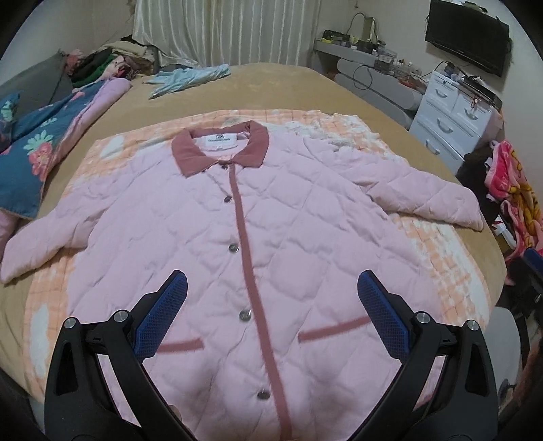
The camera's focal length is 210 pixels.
Question: Can you tell if the surface at (437,252) is closer to the camera than the pink quilted jacket at (238,257)? Yes or no?
Answer: No

Question: From where this photo was taken, how far away is the checked blanket at (424,243)?
Answer: 34.6 cm

Question: distance the checked blanket at (424,243) and the pink quilted jacket at (238,257)
Answer: 37.0 cm

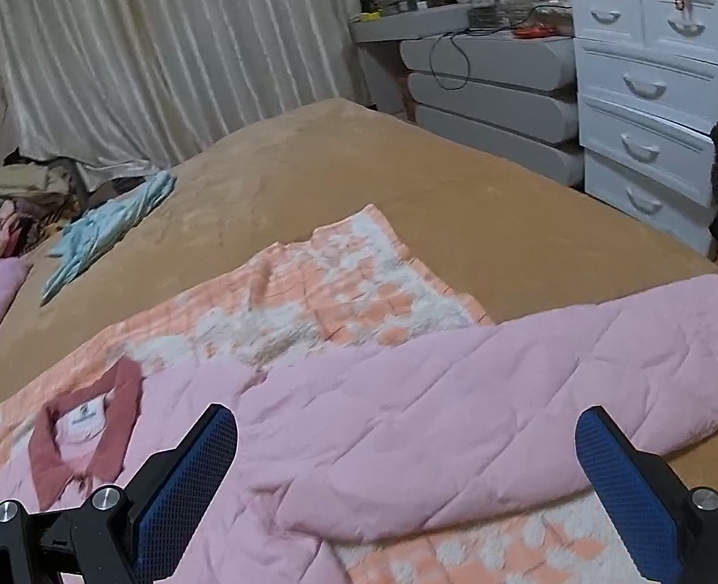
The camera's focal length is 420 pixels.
Question: Can you tell if the bed at (410,169) is closer to the camera than the sleeve at (546,392)? Yes or no?
Answer: No

Question: From where this photo was taken, how far away is the surface at (263,112)?
Answer: 251.5 cm

Question: distance the sleeve at (546,392) and the bed at (410,169)
Answer: 55.7 cm

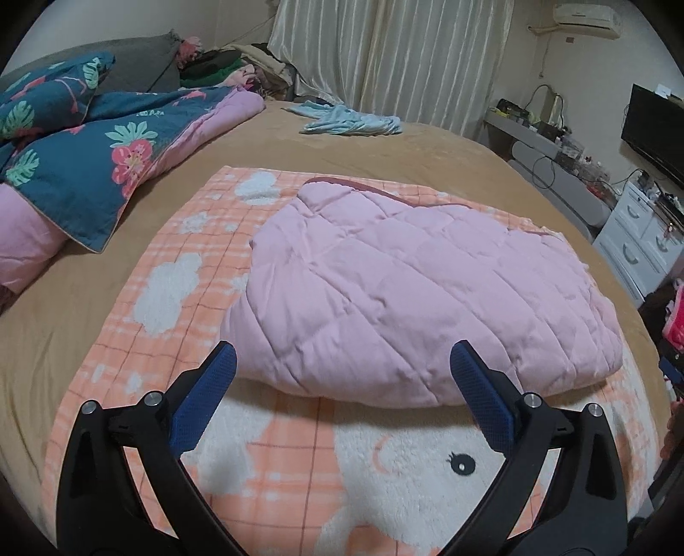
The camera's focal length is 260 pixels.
Question: Can you tell if the light-blue garment at (350,122) is closer to the camera than the orange checked blanket at (273,466)? Yes or no?
Answer: No

Question: From where this photo was taken, how far away is the tan bed at (384,150)?
Answer: 82.2 cm

Question: distance the orange checked blanket at (273,466) and the light-blue garment at (350,122)
Answer: 107.2 cm

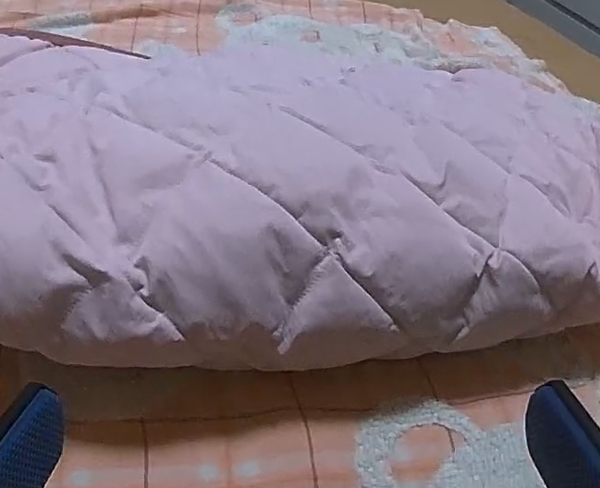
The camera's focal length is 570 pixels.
Question: Can you tell if the surface at (25,27) is closer to the camera than the surface at (261,190)? Yes or no?
Answer: No

Question: From where this photo was taken, how far away is the pink quilted garment at (237,191)?
Answer: 26.4 cm

Question: distance the pink quilted garment at (237,191) and the surface at (25,27)
Answer: 53.7 cm

